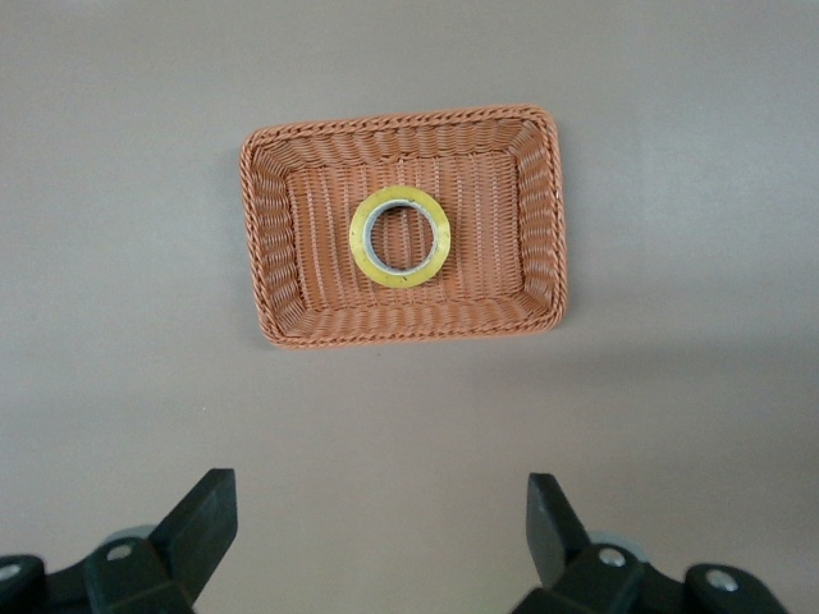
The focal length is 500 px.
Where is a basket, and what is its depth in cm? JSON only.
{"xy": [488, 160], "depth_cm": 58.3}
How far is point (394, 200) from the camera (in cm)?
54.6
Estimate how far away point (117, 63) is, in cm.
58.7
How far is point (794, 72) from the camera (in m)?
0.56
